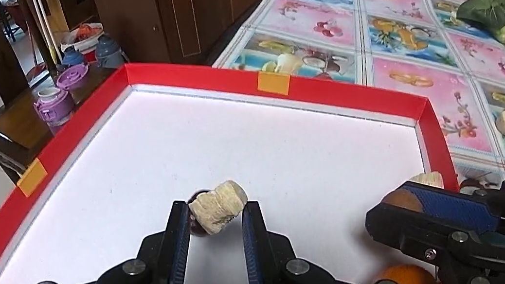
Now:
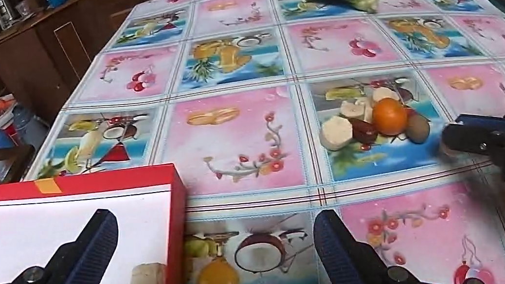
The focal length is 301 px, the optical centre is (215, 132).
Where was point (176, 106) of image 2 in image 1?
[373, 60]
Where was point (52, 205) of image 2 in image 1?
[258, 107]
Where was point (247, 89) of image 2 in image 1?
[433, 67]
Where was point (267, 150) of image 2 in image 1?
[462, 119]
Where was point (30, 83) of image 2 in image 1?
[125, 17]
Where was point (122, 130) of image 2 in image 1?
[323, 63]
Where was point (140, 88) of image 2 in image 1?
[329, 34]
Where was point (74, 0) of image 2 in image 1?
out of view
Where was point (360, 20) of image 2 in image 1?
[501, 49]
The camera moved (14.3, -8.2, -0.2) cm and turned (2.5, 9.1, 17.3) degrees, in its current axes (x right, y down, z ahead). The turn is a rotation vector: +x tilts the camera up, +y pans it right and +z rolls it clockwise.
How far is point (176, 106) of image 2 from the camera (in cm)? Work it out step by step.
Same point in image 1: (373, 60)
Lens distortion: too large to triangulate
Depth by eye ≈ 33.0 cm
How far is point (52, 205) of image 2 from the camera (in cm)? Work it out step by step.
Same point in image 1: (258, 107)
Lens distortion: too large to triangulate
Depth by eye ≈ 24.2 cm
